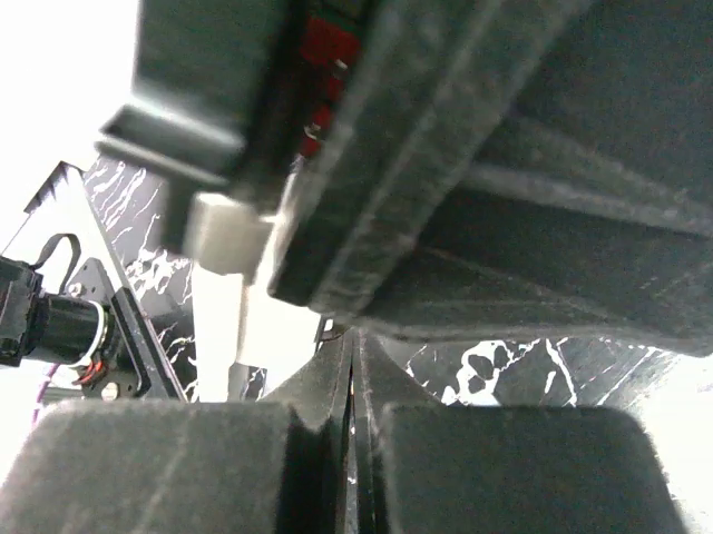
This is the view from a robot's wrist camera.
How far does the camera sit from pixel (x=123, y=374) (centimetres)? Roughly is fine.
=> 39 cm
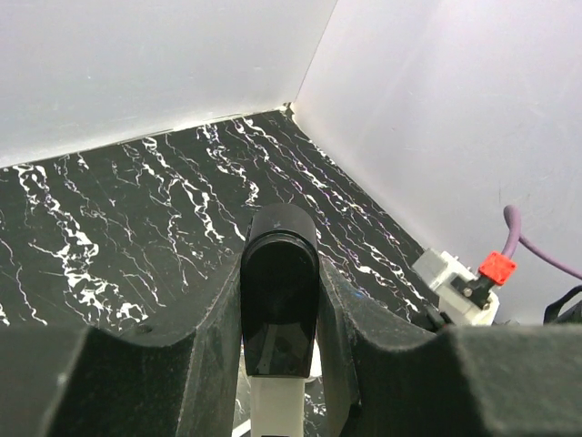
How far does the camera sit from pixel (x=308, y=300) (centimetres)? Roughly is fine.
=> 12 cm
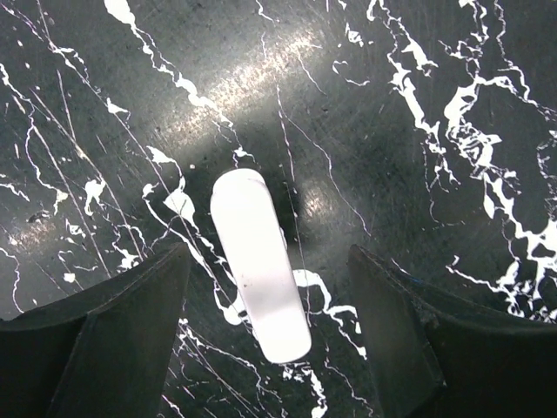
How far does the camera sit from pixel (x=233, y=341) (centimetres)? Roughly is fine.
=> 22 cm
